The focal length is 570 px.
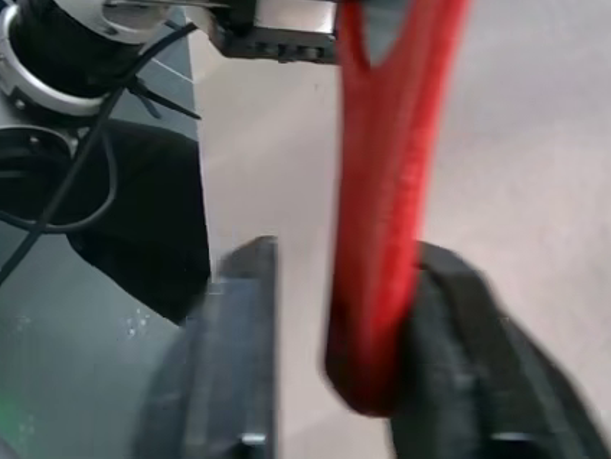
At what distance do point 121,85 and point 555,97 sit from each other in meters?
0.200

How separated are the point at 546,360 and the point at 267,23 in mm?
94

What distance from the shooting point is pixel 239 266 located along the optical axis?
0.258 ft

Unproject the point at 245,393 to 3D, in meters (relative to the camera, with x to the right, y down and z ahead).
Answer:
(-0.006, 0.018, 0.062)

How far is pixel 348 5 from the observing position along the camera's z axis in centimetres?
7.7

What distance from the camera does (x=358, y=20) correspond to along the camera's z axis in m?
0.074

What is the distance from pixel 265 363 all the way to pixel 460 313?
0.024 meters

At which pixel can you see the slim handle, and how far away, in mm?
(401, 188), 67 mm

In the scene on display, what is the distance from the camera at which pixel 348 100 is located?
7.3cm

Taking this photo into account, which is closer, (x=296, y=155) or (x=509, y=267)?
(x=509, y=267)

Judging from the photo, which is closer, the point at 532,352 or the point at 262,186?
the point at 532,352

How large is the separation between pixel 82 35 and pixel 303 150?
0.381 ft

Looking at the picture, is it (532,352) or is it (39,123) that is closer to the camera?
(532,352)

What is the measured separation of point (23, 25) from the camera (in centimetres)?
24.8

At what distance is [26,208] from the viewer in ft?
1.035

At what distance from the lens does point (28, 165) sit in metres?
0.291

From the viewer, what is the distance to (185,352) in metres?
0.066

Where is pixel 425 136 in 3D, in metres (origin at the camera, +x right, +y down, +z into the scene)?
(0.014, -0.011, 0.065)
